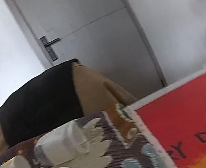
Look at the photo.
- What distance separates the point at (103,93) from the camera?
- About 52.1 centimetres.
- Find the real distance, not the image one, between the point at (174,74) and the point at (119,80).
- About 51.3 centimetres, straight-line.
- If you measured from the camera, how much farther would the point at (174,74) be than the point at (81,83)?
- My estimate is 97.0 centimetres.
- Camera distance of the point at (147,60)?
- Its depth is about 178.7 centimetres.
